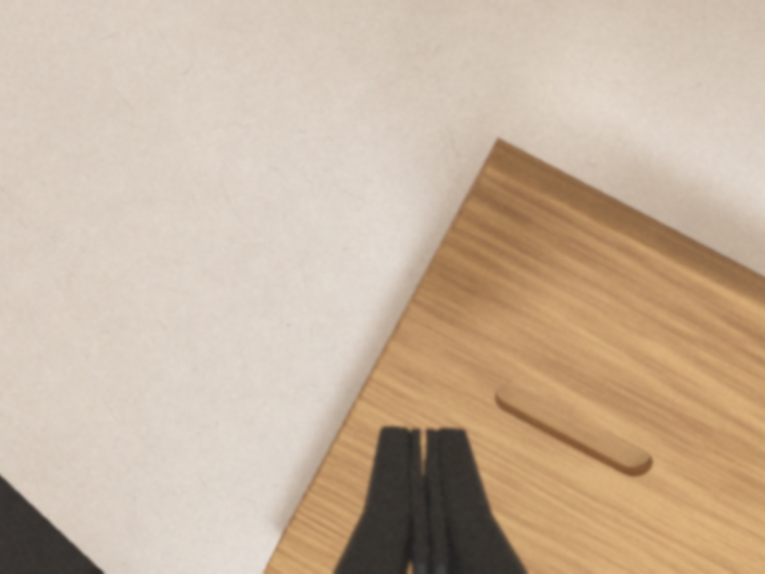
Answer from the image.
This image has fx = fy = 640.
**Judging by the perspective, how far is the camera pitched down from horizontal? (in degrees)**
62 degrees

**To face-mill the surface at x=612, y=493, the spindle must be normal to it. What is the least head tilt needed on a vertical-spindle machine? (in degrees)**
0 degrees

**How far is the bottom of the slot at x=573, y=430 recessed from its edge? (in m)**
0.004 m

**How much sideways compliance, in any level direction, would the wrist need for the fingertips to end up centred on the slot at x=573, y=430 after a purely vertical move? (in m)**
0.036 m

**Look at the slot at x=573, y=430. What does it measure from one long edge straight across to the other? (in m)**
0.009 m

